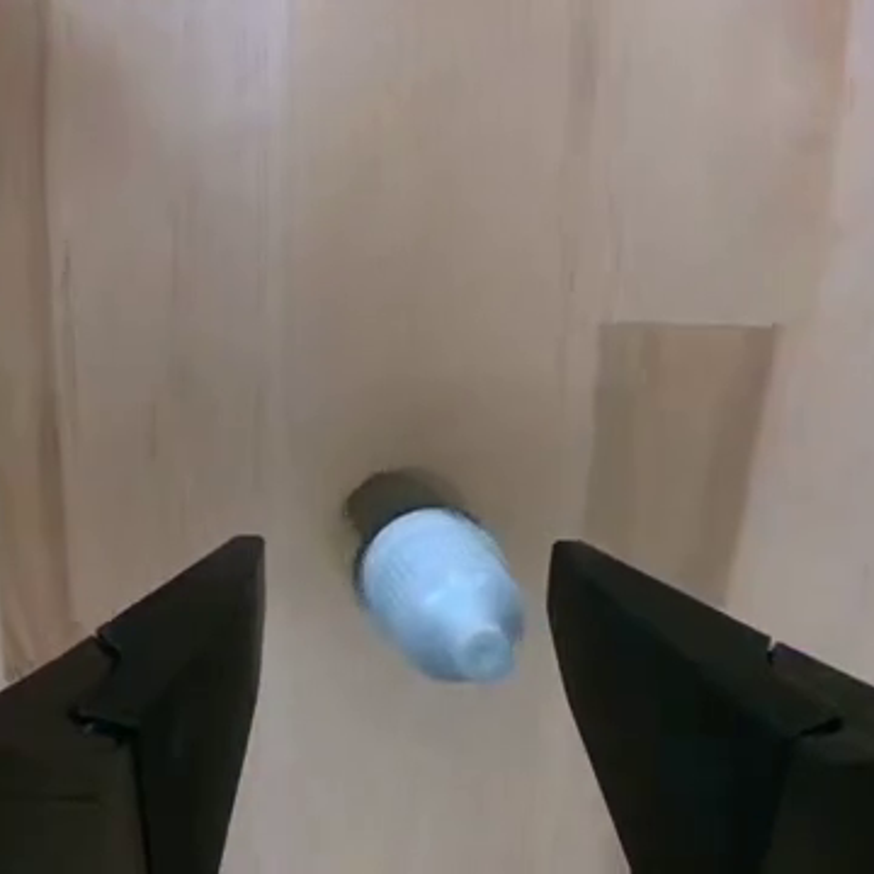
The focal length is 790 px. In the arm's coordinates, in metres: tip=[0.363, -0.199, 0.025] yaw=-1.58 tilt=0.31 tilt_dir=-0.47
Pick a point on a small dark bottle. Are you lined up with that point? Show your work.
Small dark bottle: pixel (433, 576)
Where the gripper would land: (423, 580)
Error right in the picture ≈ -0.005 m
Error up in the picture ≈ 0.006 m
Picture right, in the arm's axes = (cos(yaw), sin(yaw)) = (cos(-1.58), sin(-1.58)) = (-0.009, -1.000)
Picture up, in the arm's axes = (-sin(yaw), cos(yaw)) = (1.000, -0.009)
Move = error right × picture right + error up × picture up = -0.005 × (-0.009, -1.000) + 0.006 × (1.000, -0.009) = (0.006, 0.005) m
New position = tip + move = (0.363, -0.199) + (0.006, 0.005) = (0.369, -0.194) m
Distance to move = √(0.006² + 0.005²) = 0.008 m
Lined up (within 0.02 m)? 0.008 < 0.02, so yes
